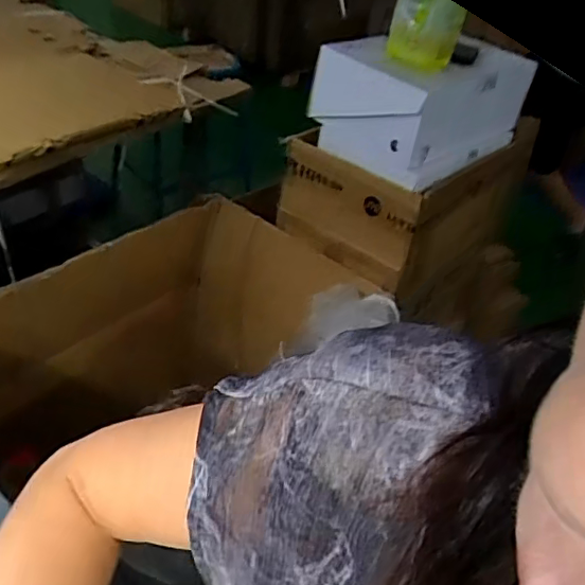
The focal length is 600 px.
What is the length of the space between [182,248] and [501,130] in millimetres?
670

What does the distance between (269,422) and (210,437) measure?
4.2cm

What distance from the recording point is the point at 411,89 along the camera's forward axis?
0.937 m

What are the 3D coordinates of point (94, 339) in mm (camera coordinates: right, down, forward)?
(-421, 100, 1281)

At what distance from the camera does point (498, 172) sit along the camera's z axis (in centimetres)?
118.6

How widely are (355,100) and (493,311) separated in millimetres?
749

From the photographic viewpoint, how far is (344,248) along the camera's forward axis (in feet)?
3.660

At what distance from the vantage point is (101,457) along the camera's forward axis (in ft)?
1.089

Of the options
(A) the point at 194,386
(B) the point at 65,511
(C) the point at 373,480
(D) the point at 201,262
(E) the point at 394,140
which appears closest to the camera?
(C) the point at 373,480

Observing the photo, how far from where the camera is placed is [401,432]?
8.36 inches

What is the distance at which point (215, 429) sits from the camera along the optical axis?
27.4cm

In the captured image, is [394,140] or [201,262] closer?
[394,140]

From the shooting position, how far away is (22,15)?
1484mm

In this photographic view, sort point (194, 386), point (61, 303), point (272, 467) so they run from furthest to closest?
point (194, 386), point (61, 303), point (272, 467)

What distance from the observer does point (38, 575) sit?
0.304 meters

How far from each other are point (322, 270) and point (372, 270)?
371mm

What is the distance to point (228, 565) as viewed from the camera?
27.4 cm

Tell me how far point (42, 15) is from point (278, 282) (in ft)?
2.837

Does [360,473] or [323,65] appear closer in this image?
[360,473]

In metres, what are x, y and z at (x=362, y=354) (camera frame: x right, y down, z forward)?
(0.027, 0.024, 0.233)

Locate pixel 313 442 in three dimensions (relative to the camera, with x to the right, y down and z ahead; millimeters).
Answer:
(8, 57, 230)

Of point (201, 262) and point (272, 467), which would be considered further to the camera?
point (201, 262)

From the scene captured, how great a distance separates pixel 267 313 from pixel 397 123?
693 millimetres
